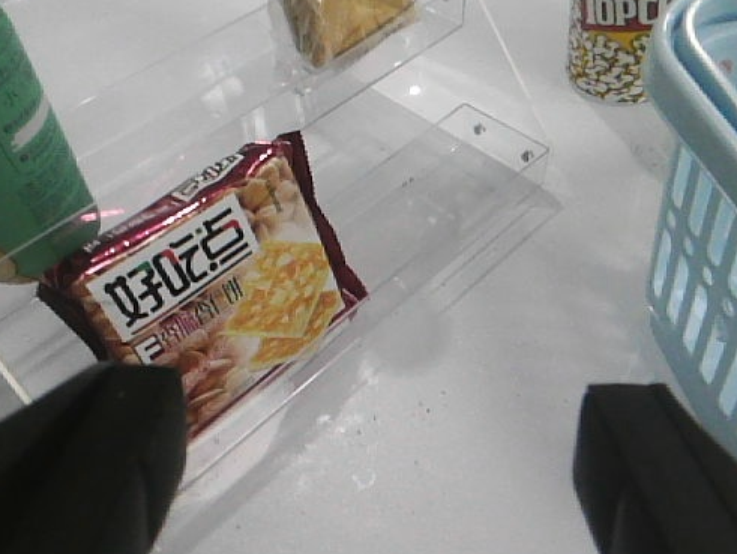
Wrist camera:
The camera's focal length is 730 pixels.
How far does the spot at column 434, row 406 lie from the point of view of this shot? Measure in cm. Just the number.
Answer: 42
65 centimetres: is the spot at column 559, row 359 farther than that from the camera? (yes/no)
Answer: No
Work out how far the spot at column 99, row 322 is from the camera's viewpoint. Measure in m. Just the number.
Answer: 0.34
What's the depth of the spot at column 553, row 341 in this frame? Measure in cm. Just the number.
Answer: 44
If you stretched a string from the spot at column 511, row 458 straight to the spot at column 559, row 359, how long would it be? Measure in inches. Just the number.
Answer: 3
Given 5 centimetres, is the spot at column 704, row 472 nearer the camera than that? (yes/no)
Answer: No
